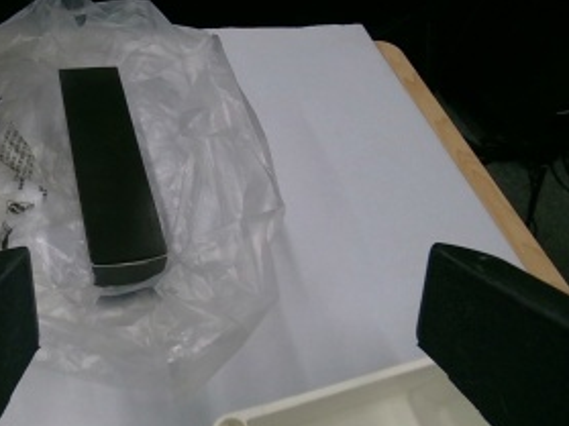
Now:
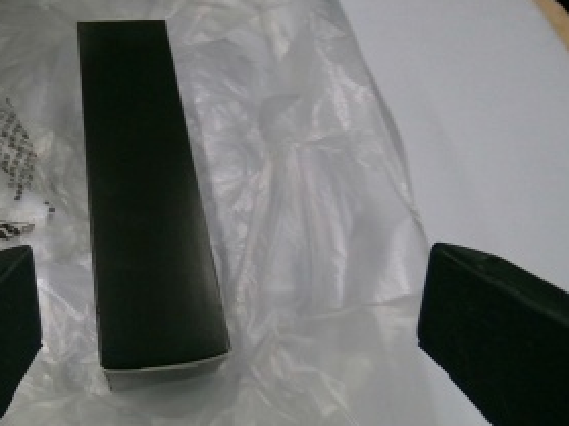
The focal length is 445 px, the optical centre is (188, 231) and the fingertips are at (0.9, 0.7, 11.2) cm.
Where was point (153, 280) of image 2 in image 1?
[120, 217]
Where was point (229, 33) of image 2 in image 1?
[160, 73]
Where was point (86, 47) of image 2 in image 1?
[65, 86]
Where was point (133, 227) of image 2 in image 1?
[106, 188]
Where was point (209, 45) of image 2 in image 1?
[147, 82]
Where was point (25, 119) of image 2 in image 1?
[23, 134]
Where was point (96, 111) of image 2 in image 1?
[76, 127]
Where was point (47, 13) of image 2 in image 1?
[37, 63]
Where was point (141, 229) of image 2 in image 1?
[111, 189]
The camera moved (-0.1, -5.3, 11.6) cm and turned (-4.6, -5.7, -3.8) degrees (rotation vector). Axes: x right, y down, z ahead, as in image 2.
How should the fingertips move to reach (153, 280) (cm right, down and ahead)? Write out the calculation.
Same point in image 1: (120, 217)
Lens distortion: small
Corrected for the turn = (120, 217) rotated by (4.6, 5.7, 3.8) degrees = (167, 178)
Disparity in y = 178 − 280 = -102 px
Pixels from centre = 178 − 231 = -53 px
Depth = (focal length × move down − pixels from centre × move ahead) / disparity = (445 × (-5.3) − (-53) × 11.6) / (-102) = (-2358.5 − (-614.8)) / (-102) = -1743.7 / (-102) = 17.1 cm
Right of the camera = (x − centre x) × depth / focal length = (153 − 188) × 17.1 / 445 = -1.3 cm
Down from the camera = (y − centre y) × depth / focal length = (280 − 231) × 17.1 / 445 = 1.9 cm
From the fingertips = (right, down, depth) − fingertips = (-1.3, 1.9, 17.1) − (0.9, 0.7, 11.2) = (-2.2, 1.2, 5.9) cm
Is that point where the fingertips would close? no
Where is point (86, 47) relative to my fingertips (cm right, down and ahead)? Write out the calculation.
Same point in image 1: (65, 86)
Lens distortion: small
Corrected for the turn = (65, 86) rotated by (4.6, 5.7, 3.8) degrees = (120, 42)
Disparity in x = 120 − 86 = 34 px
Pixels from centre = 120 − 188 = -68 px
Depth = (focal length × move right − pixels from centre × move ahead) / disparity = (445 × (-0.1) − (-68) × 11.6) / 34 = (-44.5 − (-788.8)) / 34 = 744.3 / 34 = 21.9 cm
Right of the camera = (x − centre x) × depth / focal length = (86 − 188) × 21.9 / 445 = -5.0 cm
Down from the camera = (y − centre y) × depth / focal length = (47 − 231) × 21.9 / 445 = -9.1 cm
From the fingertips = (right, down, depth) − fingertips = (-5.0, -9.1, 21.9) − (0.9, 0.7, 11.2) = (-5.9, -9.8, 10.7) cm
Is that point where the fingertips would close? no
